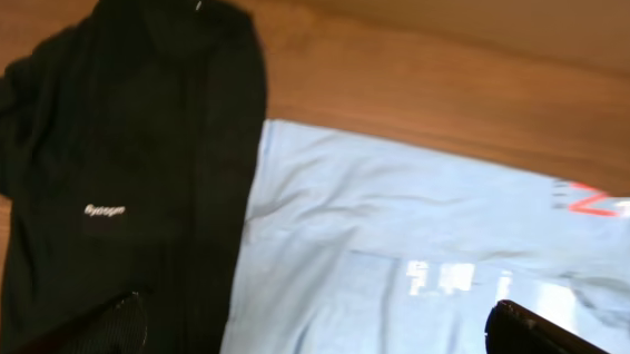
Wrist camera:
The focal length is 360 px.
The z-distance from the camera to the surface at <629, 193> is 21.0 inches.
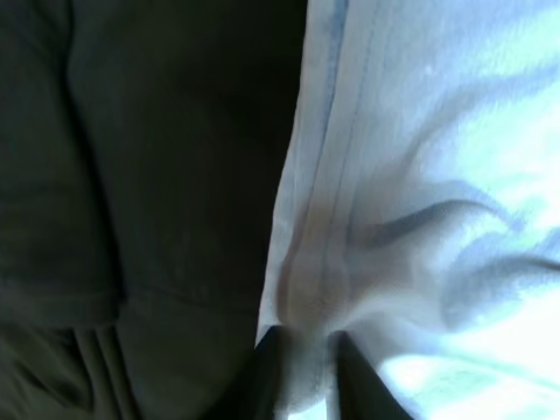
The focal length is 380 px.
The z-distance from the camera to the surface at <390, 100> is 5.1 inches.
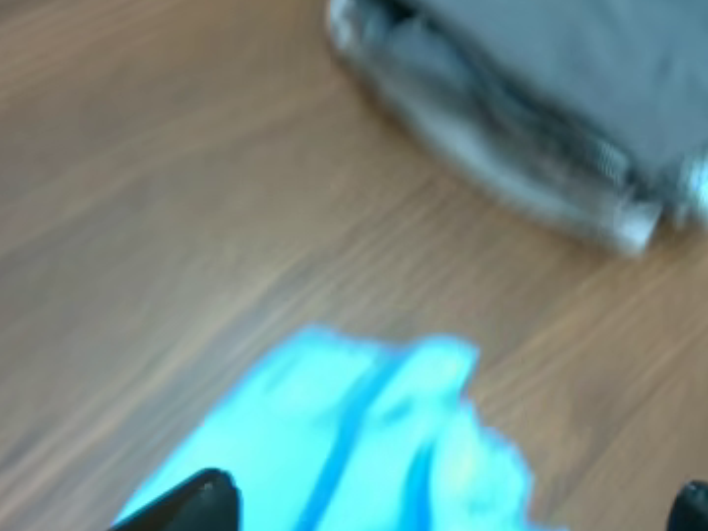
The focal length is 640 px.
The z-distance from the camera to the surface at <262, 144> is 16.7 inches.
